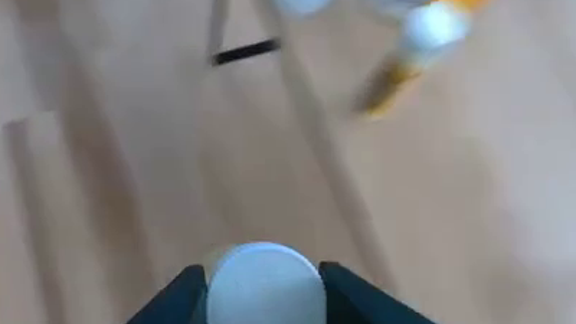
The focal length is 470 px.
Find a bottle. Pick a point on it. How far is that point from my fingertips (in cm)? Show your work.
Where the fingertips would meet: pixel (265, 283), depth ≈ 10.9 cm
Bottle: pixel (437, 22), depth ≈ 17.9 cm
Forward = object depth - fingertip depth = 17.9 - 10.9 = 7.0 cm
Right of the fingertips ≈ 7.3 cm
Down from the fingertips ≈ -8.9 cm
Distance = √(forward² + right² + down²) = √(7.0² + 7.3² + (-8.9)²) = 13.5 cm
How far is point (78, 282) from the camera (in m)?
0.355
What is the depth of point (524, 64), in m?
0.265
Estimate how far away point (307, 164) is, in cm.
39.8
